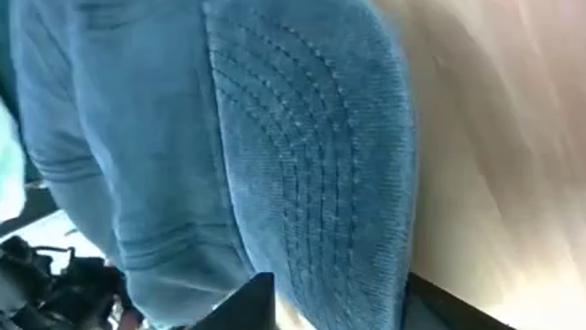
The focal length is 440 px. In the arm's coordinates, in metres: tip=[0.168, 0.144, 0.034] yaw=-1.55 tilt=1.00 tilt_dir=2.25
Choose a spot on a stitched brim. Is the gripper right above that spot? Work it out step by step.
Stitched brim: pixel (324, 183)
Spot straight below the gripper: (357, 287)
Gap right in the picture: about -0.022 m
Gap up in the picture: about 0.015 m
Picture right, in the arm's axes = (cos(yaw), sin(yaw)) = (cos(-1.55), sin(-1.55)) = (0.021, -1.000)
Picture up, in the arm's axes = (-sin(yaw), cos(yaw)) = (1.000, 0.021)
Move = gap right * picture right + gap up * picture up = -0.022 * (0.021, -1.000) + 0.015 * (1.000, 0.021) = (0.015, 0.022) m
Goal = tip + move = (0.168, 0.144) + (0.015, 0.022) = (0.183, 0.166) m
Length of the move = sqrt(0.015^2 + 0.022^2) = 0.027 m
Lined up (within 0.02 m)? 0.027 >= 0.02, so no
